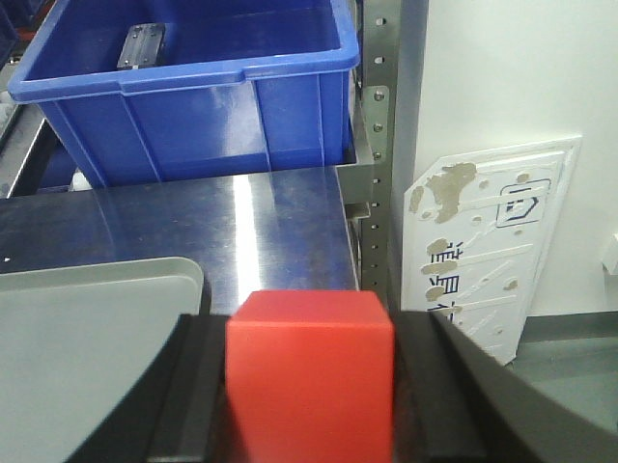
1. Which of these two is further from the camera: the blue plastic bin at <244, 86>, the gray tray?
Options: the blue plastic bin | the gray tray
the blue plastic bin
